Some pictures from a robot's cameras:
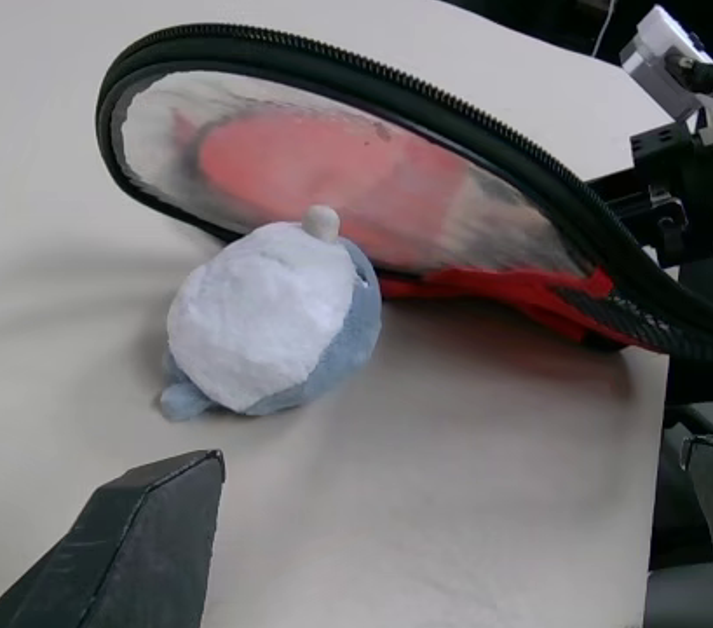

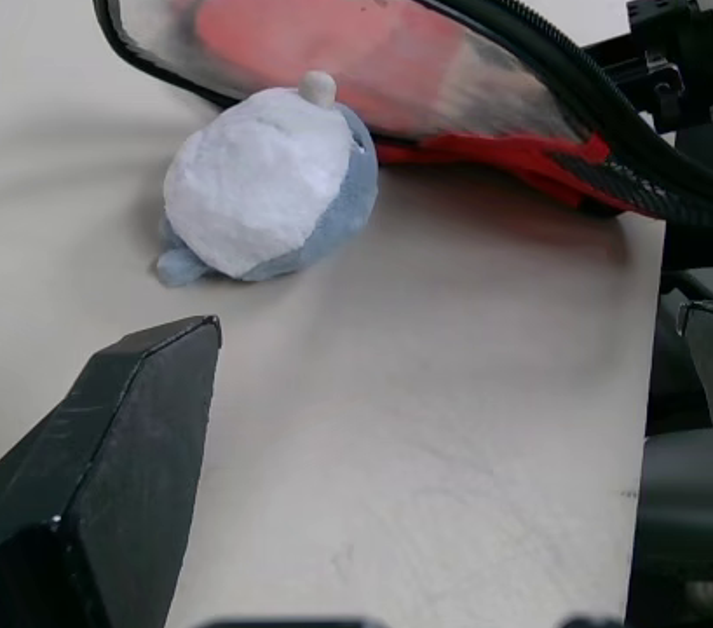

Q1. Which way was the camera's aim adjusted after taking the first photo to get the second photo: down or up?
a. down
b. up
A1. a. down

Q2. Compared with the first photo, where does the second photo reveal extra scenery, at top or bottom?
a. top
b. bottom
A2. b. bottom

